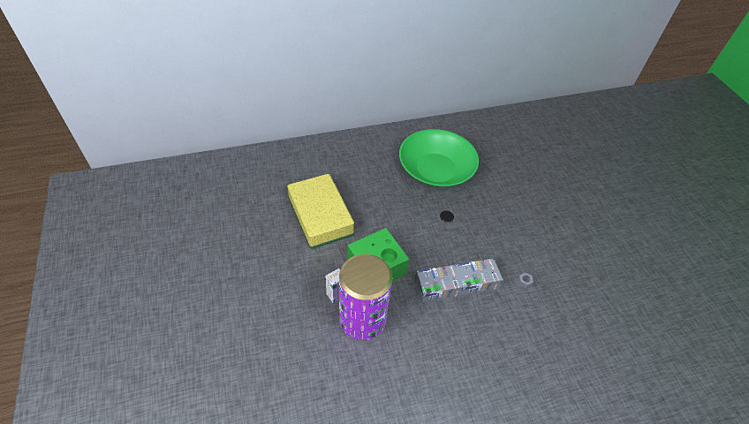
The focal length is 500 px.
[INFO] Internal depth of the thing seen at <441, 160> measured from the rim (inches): 1
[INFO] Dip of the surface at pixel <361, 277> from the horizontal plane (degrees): 0
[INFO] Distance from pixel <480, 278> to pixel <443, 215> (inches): 6
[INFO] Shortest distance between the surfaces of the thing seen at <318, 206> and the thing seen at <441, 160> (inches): 5
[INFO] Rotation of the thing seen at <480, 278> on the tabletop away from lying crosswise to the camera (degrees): 13
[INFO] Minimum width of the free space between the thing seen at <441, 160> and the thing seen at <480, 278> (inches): 6
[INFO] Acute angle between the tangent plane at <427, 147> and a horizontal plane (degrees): 35
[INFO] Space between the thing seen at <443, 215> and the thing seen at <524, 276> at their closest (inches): 6
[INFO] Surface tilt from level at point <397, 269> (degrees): 89
